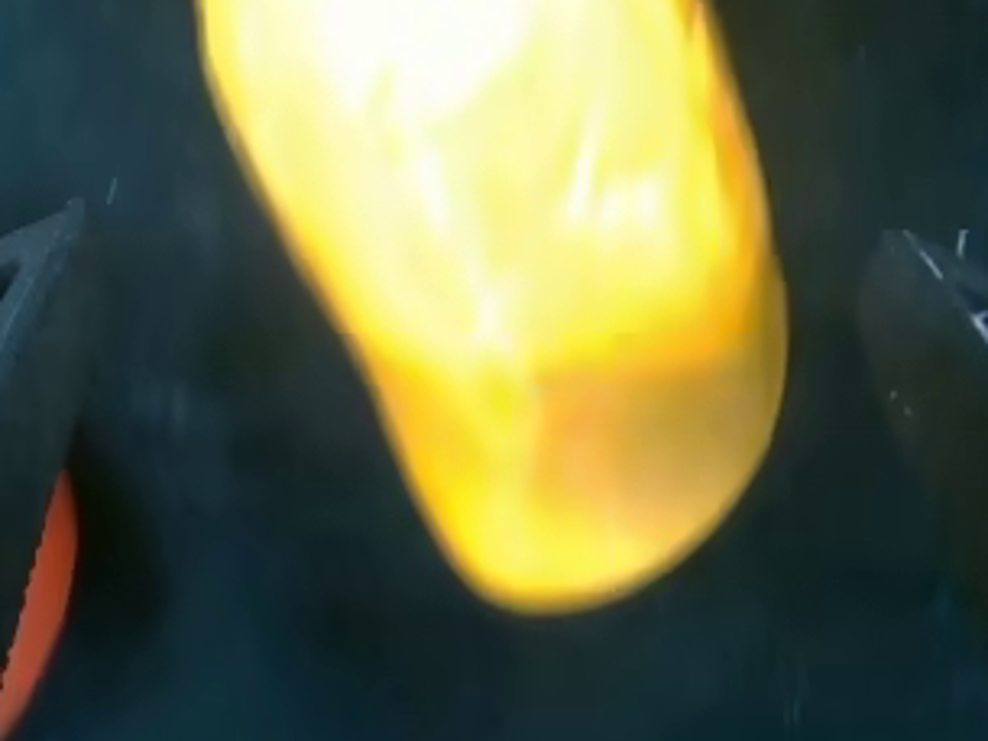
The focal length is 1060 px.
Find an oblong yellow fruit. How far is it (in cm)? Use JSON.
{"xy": [487, 134], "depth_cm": 10.9}
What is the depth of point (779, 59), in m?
0.152
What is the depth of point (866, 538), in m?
0.177
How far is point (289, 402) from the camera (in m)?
0.172
